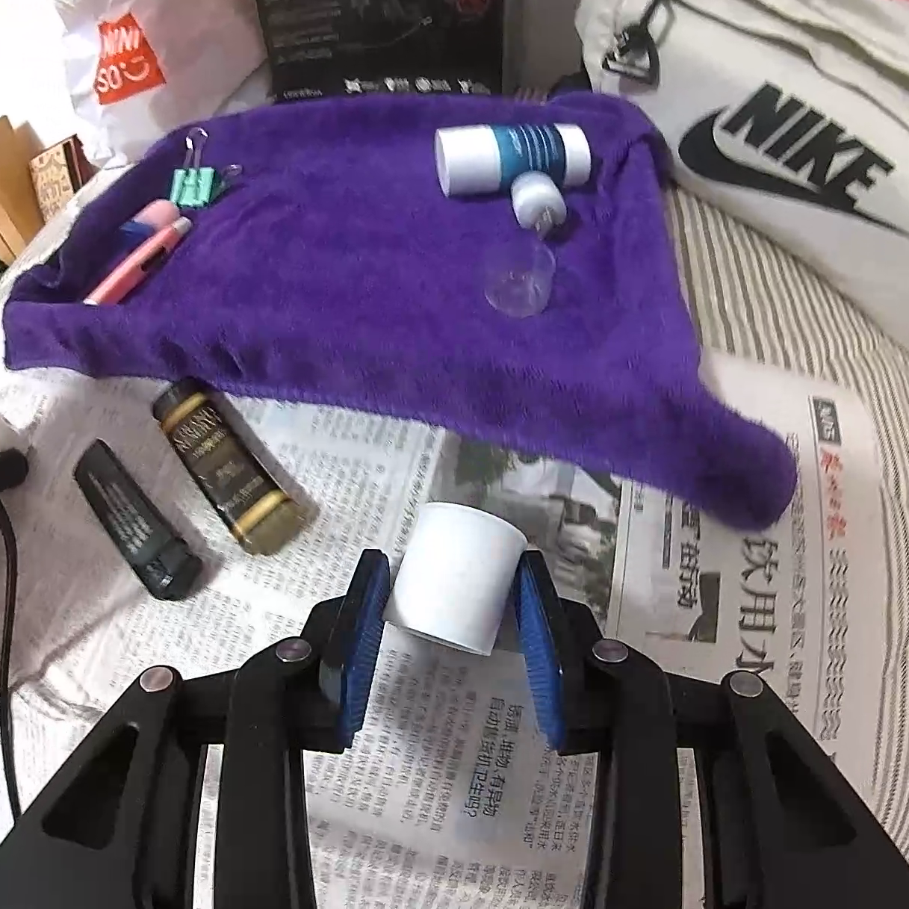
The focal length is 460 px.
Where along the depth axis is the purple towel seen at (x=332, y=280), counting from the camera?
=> Roughly 18.6 cm from the viewpoint.
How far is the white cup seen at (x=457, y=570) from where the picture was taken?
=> I'd say 10.0 cm.
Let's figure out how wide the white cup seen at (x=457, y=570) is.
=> I'd say 2.6 cm.
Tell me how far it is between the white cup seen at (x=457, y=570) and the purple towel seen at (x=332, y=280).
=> ~14.2 cm
